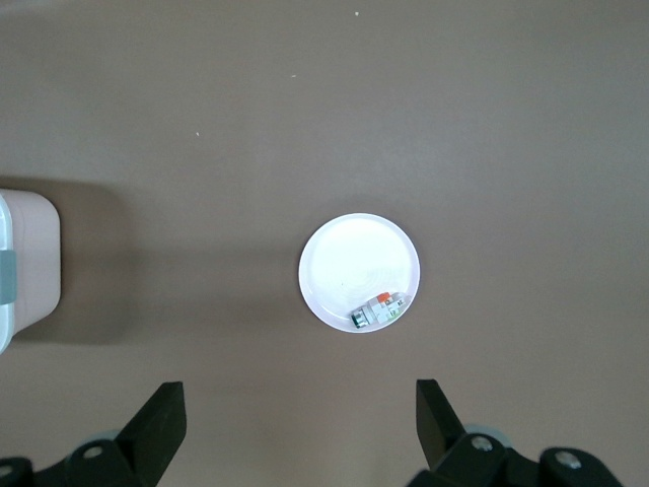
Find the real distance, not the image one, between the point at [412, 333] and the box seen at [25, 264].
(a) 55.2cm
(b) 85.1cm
(a) 55.2cm
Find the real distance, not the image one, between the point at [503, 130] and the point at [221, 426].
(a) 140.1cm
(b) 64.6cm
(b) 64.6cm
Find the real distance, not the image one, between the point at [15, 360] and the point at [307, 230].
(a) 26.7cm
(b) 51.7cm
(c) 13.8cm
(b) 51.7cm
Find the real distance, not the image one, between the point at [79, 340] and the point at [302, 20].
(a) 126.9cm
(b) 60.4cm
(b) 60.4cm
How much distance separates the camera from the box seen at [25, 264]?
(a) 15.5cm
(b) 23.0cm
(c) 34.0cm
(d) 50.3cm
(d) 50.3cm
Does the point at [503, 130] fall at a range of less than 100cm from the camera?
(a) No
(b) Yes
(b) Yes
